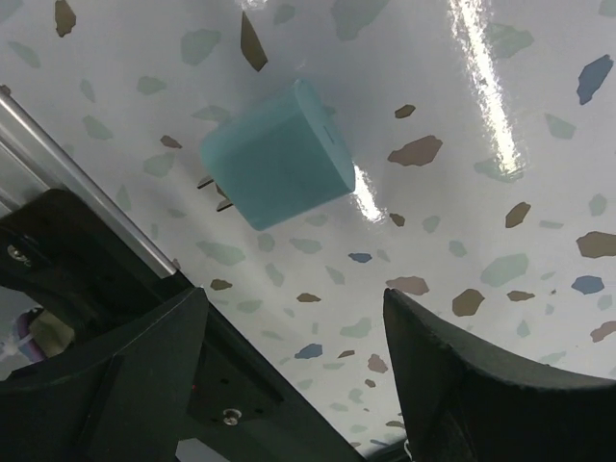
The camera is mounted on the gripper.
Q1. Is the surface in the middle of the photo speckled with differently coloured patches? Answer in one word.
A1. Yes

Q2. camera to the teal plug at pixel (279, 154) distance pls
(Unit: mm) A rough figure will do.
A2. Roughly 126 mm

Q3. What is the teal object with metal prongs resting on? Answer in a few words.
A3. A glossy white speckled surface

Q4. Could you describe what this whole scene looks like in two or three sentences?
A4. A teal block with two thin metal prongs rests on a glossy white surface patterned with brown, green and blue-grey chips. Two dark gripper fingers reach in from the bottom edge, and bright reflections streak the surface. On the left there is a dark structure with a shiny metal rail, with something blurry visible beyond it in the lower left corner.

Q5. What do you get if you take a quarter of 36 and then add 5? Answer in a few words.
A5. It makes 14

